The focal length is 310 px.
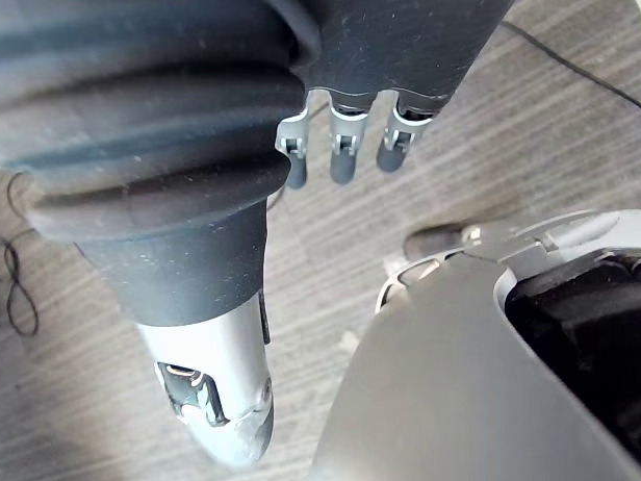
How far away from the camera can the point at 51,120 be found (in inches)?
1.48

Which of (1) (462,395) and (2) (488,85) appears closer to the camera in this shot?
(1) (462,395)

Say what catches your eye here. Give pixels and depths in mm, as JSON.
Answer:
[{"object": "dark ribbed sleeve", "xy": [140, 107], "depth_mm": 40}]

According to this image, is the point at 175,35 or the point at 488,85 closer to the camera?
the point at 175,35

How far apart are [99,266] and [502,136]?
64.7 centimetres

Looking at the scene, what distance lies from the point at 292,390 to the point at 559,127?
0.74 metres

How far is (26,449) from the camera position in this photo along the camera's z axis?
3.424 ft

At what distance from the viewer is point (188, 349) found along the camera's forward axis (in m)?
0.07

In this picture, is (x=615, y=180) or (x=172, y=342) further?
(x=615, y=180)

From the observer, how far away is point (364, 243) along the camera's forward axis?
66.4 cm

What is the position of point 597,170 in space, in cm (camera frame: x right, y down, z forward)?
(45.1, -11.4, 53.6)

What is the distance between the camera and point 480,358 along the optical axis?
62mm

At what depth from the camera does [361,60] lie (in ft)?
0.30

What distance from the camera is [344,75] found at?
0.317 ft

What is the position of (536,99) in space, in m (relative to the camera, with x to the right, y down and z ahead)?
(0.359, -0.234, 0.552)

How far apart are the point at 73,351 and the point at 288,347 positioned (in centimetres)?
71.0

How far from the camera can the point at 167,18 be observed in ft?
0.13

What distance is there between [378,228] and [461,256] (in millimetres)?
550
